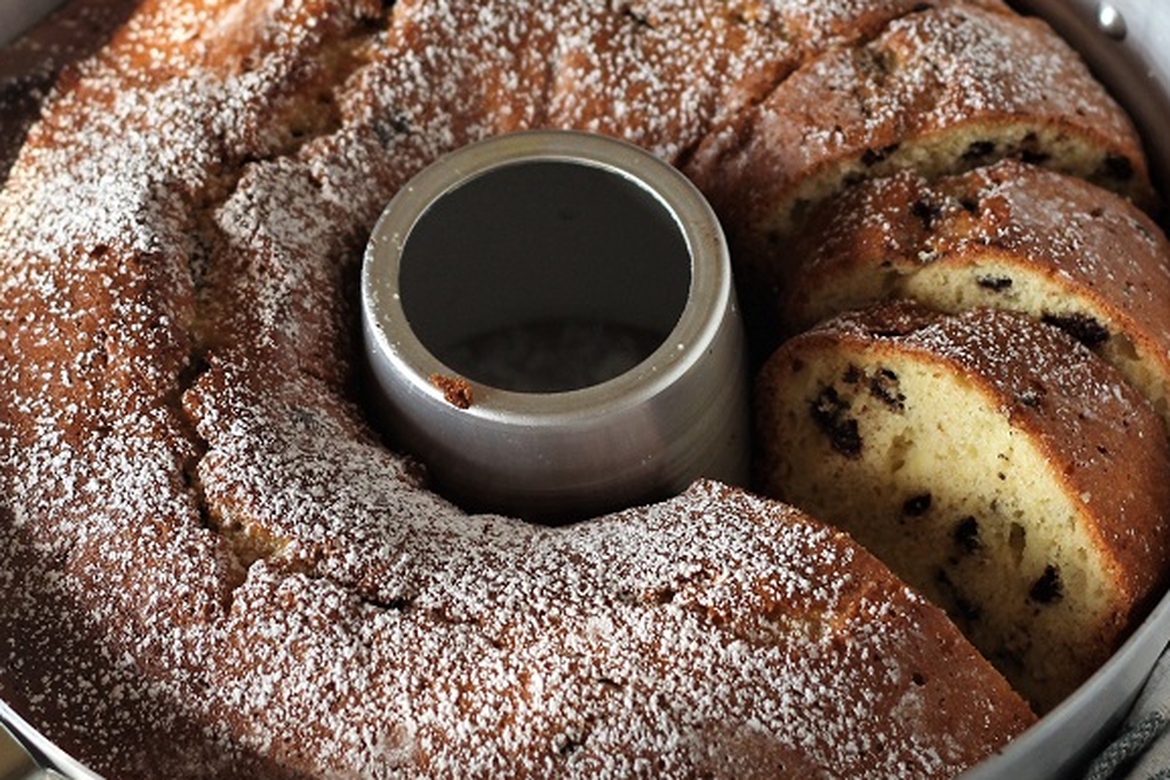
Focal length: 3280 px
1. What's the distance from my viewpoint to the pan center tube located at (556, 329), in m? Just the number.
0.671
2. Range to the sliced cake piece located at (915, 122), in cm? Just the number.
64.0
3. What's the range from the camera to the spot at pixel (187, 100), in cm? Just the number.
64.4
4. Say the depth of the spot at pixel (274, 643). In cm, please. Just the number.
57.9
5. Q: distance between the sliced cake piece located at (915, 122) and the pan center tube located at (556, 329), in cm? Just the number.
8.8
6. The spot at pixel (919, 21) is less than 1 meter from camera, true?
yes
